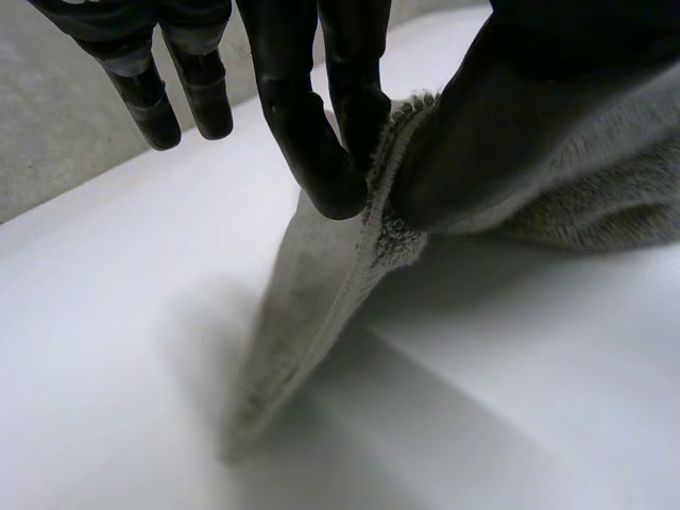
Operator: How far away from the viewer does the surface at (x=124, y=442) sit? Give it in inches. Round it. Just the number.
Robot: 8
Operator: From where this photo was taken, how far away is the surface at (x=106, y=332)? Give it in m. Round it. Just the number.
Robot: 0.27
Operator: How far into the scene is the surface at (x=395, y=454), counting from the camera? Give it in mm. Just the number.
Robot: 168
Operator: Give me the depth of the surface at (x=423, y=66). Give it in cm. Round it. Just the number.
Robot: 63
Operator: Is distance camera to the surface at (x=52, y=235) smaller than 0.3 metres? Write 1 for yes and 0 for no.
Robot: 0
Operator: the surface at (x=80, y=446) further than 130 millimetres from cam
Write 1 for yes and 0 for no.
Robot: 1
